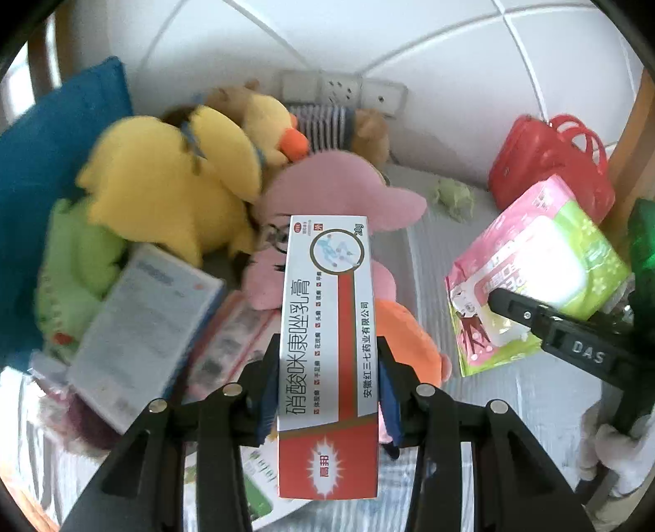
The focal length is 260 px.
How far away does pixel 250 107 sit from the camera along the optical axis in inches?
10.66

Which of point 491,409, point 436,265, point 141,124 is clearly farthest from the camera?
point 436,265

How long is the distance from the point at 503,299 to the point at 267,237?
20.9cm

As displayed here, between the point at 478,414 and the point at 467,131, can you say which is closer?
the point at 478,414

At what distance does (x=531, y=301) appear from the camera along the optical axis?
12.4cm

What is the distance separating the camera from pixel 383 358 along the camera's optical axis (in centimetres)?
9.6

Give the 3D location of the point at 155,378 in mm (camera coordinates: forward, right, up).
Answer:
(153, -135, -87)

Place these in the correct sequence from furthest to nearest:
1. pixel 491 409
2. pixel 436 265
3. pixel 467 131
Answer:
pixel 467 131
pixel 436 265
pixel 491 409

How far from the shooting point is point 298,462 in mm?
75

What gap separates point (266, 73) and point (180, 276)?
1.469 feet

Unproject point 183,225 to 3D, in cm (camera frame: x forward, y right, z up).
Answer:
(22.0, -14.1, 4.1)

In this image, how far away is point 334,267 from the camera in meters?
0.118

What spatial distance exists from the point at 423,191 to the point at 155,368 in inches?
19.48

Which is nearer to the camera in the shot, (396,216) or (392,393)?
(392,393)

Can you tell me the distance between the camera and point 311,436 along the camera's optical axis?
0.265 feet

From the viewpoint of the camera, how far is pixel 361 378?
0.307ft

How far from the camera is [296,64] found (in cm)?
38.4

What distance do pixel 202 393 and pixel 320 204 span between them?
208 millimetres

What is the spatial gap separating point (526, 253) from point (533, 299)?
0.033 metres

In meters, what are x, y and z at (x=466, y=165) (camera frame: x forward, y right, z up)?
(0.502, 0.324, 0.240)

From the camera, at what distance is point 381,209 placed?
0.821ft

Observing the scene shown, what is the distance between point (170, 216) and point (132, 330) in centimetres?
10.8
